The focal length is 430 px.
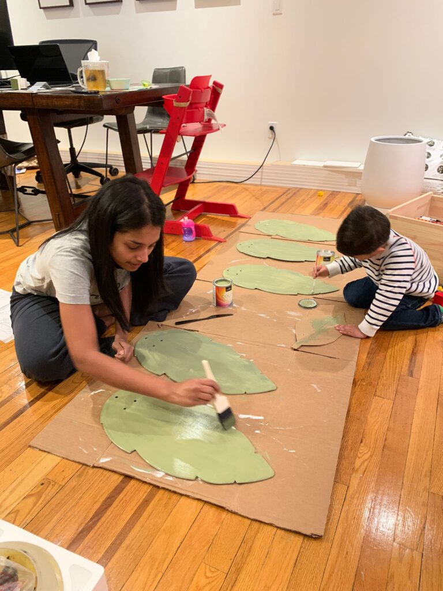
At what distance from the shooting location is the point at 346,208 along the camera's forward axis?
3.02m

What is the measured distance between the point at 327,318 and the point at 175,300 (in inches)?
25.1

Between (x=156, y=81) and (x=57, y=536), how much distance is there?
3.35 meters

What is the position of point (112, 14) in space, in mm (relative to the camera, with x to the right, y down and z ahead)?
(-936, -2409, 3652)

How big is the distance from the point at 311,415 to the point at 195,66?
130 inches

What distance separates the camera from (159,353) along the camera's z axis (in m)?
1.53

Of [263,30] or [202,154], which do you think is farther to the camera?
[202,154]

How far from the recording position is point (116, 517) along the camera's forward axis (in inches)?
40.3

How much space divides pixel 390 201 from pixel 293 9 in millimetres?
1668

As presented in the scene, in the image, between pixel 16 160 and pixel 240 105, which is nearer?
pixel 16 160

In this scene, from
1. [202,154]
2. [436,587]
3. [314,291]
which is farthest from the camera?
[202,154]

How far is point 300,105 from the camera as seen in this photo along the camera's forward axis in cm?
340

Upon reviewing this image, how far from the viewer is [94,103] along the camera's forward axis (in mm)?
2008

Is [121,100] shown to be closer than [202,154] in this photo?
Yes

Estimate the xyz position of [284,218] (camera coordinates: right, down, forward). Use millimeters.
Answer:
(417, -508, 2812)

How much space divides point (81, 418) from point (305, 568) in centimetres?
73

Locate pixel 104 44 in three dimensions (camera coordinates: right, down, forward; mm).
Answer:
(-1035, -2227, 3779)

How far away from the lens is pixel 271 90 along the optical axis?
3434 millimetres

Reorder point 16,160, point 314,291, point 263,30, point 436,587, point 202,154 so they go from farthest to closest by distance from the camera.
point 202,154, point 263,30, point 16,160, point 314,291, point 436,587

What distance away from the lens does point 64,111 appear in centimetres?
239

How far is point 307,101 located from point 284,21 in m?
0.59

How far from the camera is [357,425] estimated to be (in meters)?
1.27

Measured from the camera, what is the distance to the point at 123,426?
1229 mm
